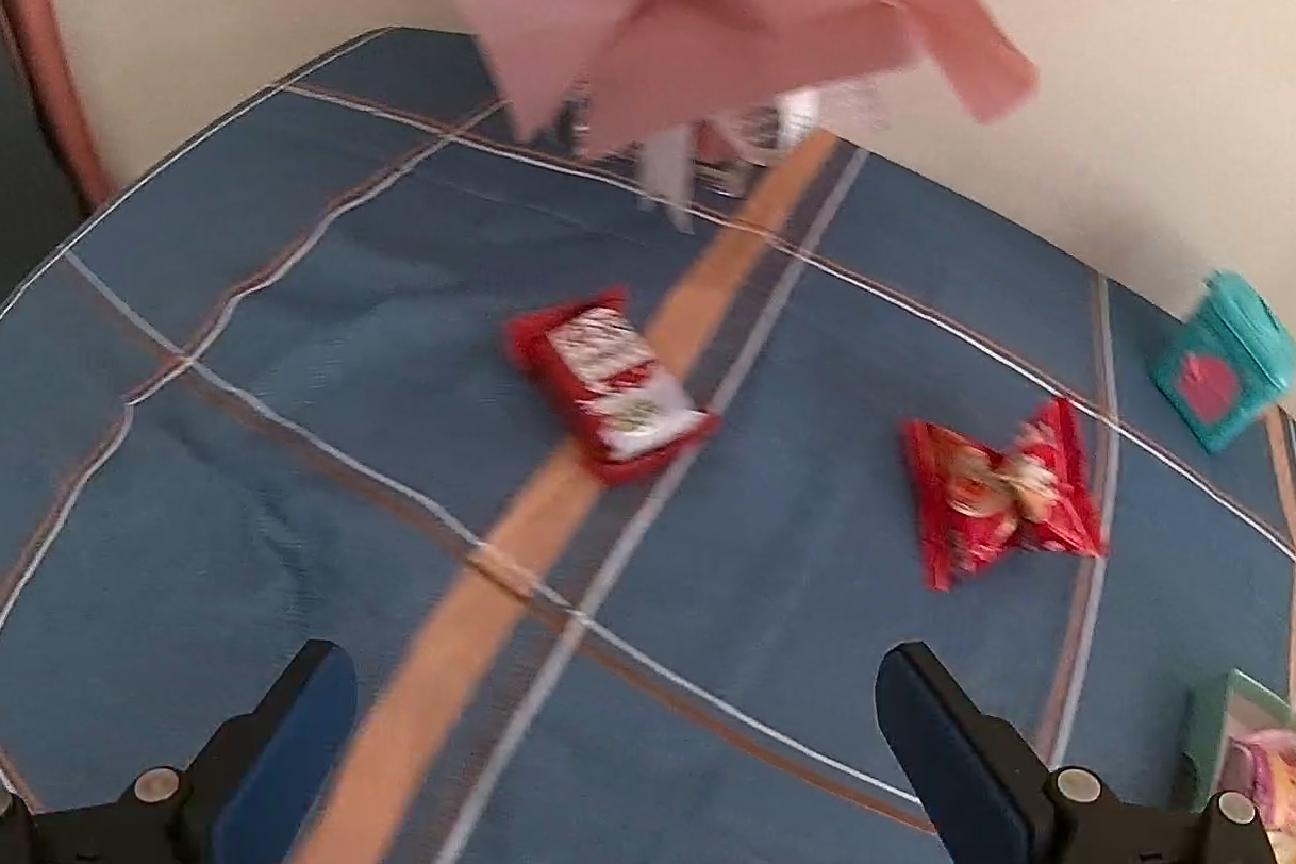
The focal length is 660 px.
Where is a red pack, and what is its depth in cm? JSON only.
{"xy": [629, 413], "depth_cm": 24.1}
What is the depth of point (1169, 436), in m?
0.288
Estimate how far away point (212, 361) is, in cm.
27.0
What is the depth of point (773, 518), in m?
0.248
